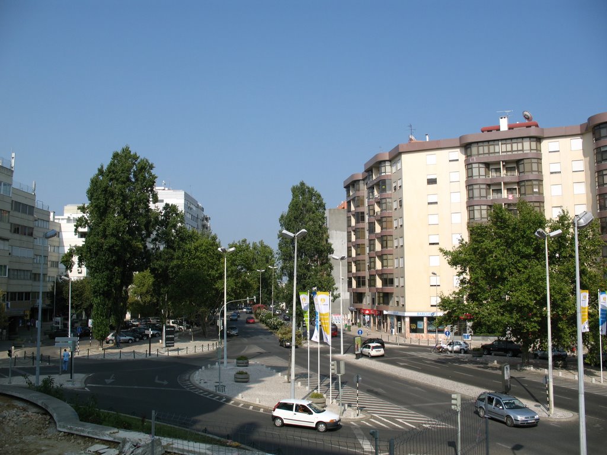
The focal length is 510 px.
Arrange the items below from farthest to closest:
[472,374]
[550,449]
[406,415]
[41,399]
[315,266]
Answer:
[315,266]
[472,374]
[406,415]
[550,449]
[41,399]

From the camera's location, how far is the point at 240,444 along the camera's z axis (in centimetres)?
1557

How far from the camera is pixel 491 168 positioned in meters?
68.9

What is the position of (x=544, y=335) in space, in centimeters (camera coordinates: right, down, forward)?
(1960, 875, 4122)

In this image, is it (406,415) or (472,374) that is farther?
(472,374)

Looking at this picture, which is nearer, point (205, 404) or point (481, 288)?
point (205, 404)

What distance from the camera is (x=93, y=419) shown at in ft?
53.6

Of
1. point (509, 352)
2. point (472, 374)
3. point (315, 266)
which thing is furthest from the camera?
point (315, 266)

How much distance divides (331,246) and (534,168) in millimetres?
28202

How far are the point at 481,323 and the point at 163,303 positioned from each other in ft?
127

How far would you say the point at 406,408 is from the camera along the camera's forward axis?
28016 millimetres

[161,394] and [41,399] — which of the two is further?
[161,394]

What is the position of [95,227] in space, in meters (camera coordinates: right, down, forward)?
(-22.97, 0.03, 55.84)

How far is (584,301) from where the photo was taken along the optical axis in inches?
1257

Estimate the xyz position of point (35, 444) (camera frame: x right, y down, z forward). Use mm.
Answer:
(-6903, 5576, 13039)

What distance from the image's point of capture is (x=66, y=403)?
16625mm

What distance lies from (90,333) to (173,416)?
183 ft

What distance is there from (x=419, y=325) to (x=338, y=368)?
157ft

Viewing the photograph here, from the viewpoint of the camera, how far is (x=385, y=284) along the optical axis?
79.4m

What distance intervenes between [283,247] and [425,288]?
21420mm

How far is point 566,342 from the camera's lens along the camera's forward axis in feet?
129

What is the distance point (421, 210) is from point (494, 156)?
1213cm

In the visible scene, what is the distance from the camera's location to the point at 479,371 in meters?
42.7
